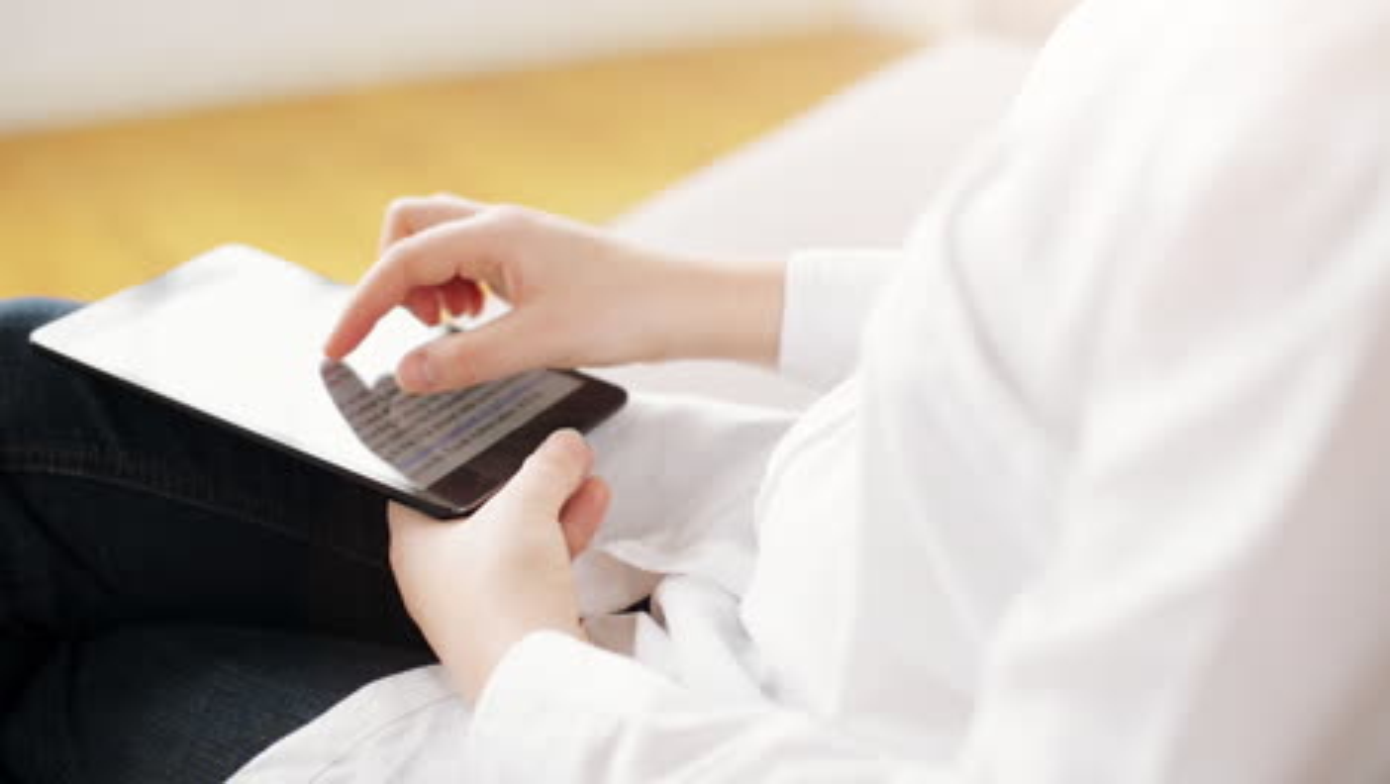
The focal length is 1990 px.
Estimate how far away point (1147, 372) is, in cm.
44.2
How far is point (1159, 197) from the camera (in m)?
0.447
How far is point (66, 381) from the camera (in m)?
0.651
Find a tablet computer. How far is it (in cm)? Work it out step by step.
Location: (304, 396)
Endpoints: (37, 331), (601, 420)
Span in the image = √((601 − 37)² + (420 − 331)²) = 571 px
Physical span ≈ 19.0 cm
Depth = focal length × physical span / span in the image = 1990 × 19.0 / 571 = 66.2 cm
